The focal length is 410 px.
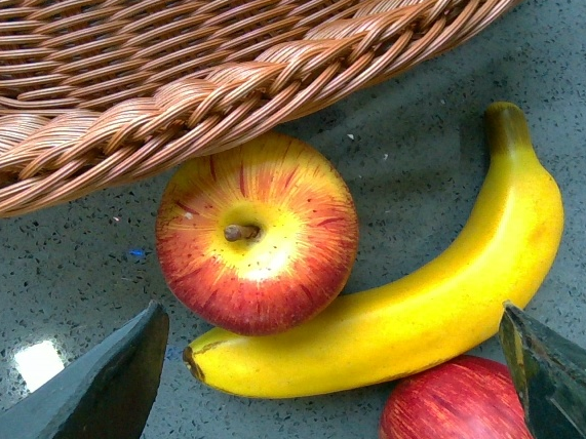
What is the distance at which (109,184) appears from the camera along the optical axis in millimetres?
115

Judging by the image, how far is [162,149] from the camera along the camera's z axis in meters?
0.117

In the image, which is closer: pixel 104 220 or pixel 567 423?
pixel 567 423

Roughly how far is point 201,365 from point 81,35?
5.60 inches

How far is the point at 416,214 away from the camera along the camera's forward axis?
211 mm

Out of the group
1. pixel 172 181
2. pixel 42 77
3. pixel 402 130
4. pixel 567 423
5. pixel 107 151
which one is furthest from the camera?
pixel 402 130

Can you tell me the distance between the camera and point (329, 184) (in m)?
0.138

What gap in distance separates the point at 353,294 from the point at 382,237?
1.45 inches

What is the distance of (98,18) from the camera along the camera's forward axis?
168 mm

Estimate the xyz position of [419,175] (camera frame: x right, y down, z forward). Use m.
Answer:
(0.065, -0.022, 0.210)

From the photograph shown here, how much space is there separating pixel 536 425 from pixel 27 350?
0.193 metres

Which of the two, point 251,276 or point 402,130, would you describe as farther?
point 402,130

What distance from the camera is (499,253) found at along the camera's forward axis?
7.21 inches

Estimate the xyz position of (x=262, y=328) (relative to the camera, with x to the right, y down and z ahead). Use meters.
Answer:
(-0.010, 0.037, 0.136)

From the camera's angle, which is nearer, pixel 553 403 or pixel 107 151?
pixel 553 403

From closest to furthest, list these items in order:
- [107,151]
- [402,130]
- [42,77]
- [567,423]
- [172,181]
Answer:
[567,423] → [107,151] → [172,181] → [42,77] → [402,130]

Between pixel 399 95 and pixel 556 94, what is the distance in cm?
9.3

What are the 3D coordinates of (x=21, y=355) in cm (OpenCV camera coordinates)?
(-12.0, 6.0, 17.7)

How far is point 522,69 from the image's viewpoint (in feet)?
0.722

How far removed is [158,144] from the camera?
0.382 ft

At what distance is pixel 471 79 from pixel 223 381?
0.191 meters

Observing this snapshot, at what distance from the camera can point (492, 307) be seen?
179 millimetres

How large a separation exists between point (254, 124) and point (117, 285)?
110mm
